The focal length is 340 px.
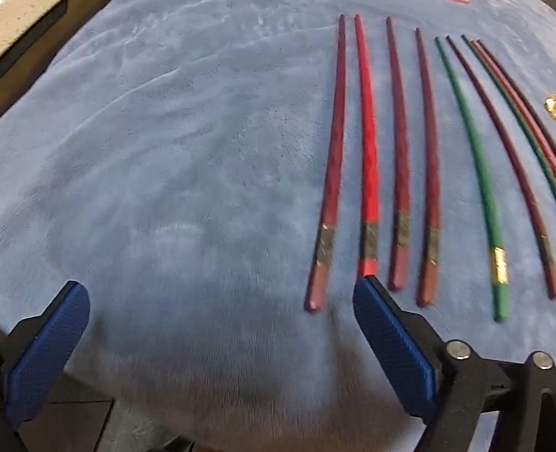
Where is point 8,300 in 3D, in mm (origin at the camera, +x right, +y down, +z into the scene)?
(-132, 43, 131)

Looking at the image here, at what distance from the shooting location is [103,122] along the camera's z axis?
176 millimetres

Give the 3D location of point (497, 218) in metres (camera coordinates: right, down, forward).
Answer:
(0.131, 0.000, 0.173)

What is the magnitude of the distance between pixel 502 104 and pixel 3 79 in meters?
0.41

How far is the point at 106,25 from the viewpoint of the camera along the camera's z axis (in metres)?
0.22

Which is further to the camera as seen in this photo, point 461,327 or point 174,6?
point 174,6

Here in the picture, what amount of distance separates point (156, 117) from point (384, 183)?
13.5 cm

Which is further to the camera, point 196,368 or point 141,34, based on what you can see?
point 141,34

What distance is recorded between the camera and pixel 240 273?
15.0 cm

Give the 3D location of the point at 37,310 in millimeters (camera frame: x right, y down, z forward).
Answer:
(-112, 45, 131)

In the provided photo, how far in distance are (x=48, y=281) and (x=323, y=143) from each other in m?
0.16

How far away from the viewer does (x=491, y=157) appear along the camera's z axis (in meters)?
0.20

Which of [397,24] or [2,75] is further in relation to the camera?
[397,24]

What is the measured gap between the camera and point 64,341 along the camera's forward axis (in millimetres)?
87

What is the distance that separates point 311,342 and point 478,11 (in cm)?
41.7

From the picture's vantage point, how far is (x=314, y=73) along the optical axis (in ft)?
0.69

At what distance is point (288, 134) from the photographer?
0.18 m

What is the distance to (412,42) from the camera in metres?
0.24

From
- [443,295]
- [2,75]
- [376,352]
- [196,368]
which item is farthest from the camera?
[2,75]

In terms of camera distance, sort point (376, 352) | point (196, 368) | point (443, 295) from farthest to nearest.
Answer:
point (443, 295) → point (196, 368) → point (376, 352)

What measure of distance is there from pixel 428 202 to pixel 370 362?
0.289 feet

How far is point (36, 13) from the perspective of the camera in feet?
0.65

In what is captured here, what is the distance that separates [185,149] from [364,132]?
0.337ft
